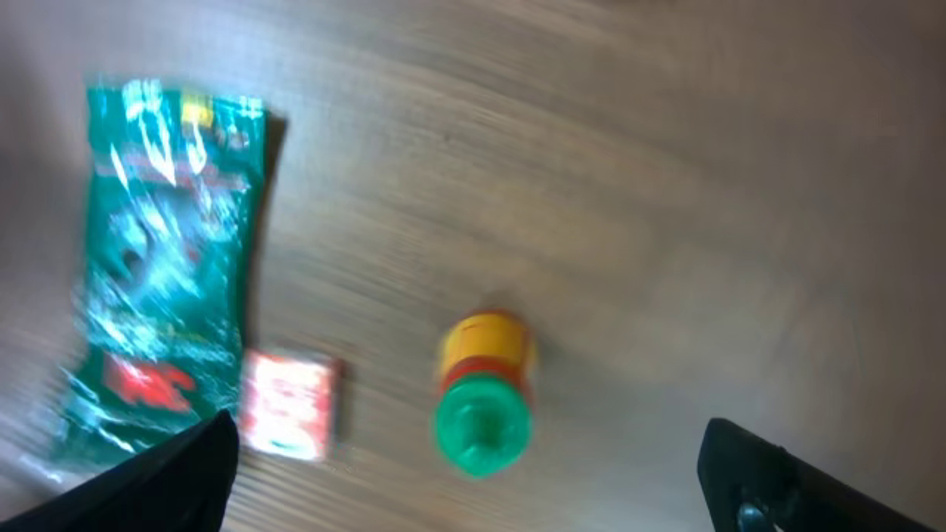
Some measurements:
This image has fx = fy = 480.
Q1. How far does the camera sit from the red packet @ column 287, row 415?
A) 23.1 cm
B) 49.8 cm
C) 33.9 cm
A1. C

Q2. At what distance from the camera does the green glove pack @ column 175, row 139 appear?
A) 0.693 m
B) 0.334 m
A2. B

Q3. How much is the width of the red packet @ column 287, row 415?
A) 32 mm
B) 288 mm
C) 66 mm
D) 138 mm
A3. C

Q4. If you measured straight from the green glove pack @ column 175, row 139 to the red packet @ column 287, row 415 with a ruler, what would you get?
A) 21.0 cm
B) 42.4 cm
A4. A

